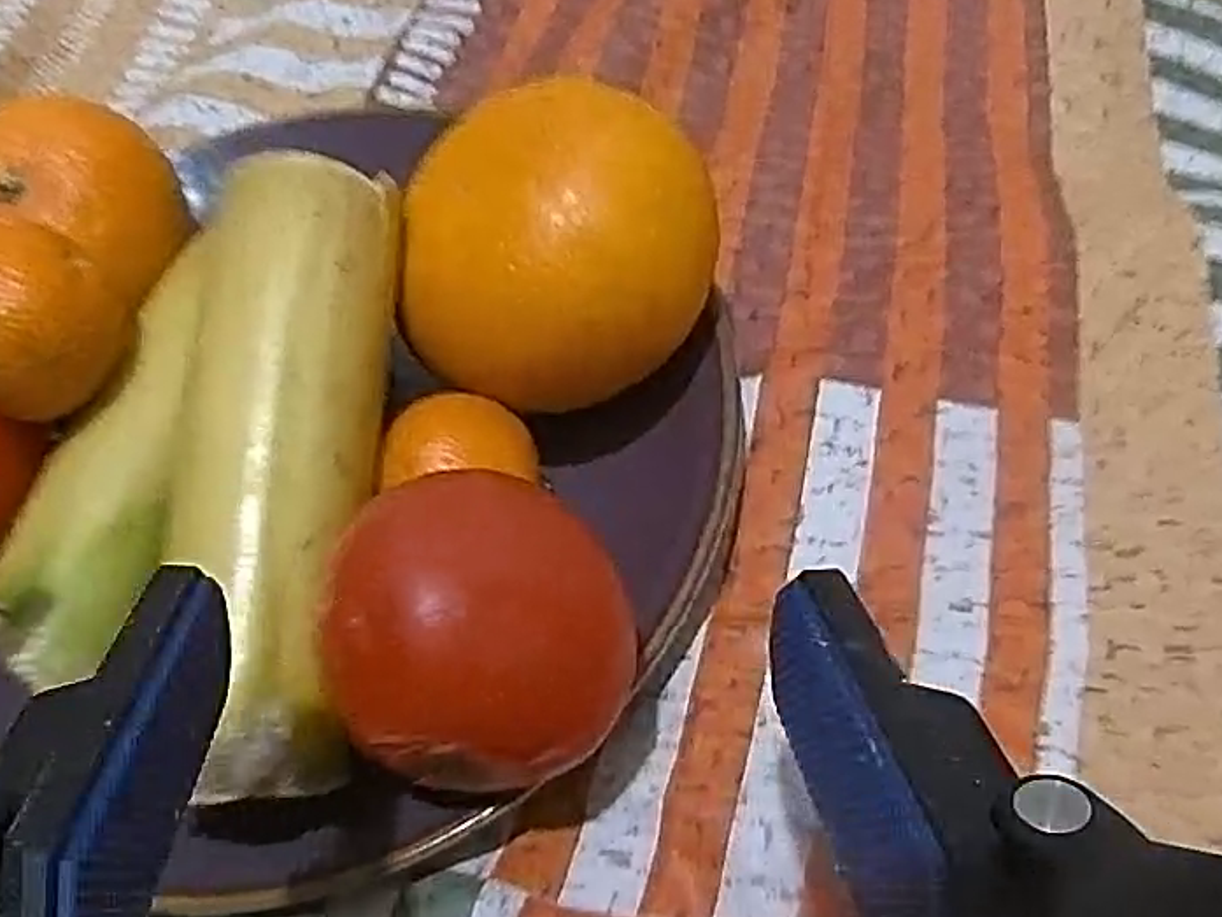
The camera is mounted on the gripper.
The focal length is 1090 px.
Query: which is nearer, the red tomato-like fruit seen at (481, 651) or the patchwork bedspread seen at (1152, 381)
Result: the red tomato-like fruit
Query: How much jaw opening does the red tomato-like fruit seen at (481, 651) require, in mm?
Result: around 42 millimeters
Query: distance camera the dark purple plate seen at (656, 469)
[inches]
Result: around 7.6 inches
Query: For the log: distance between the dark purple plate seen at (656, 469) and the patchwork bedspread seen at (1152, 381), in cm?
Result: around 10.9 centimeters
